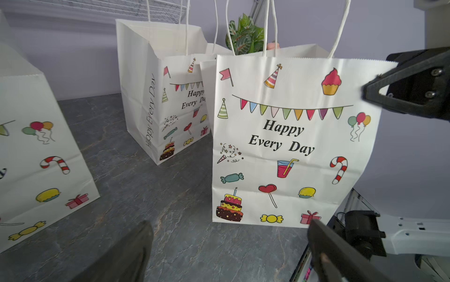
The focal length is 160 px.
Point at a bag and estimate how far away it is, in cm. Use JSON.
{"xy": [293, 140], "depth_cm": 19.9}
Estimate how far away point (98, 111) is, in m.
0.471
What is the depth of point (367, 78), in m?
0.164
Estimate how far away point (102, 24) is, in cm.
42.5
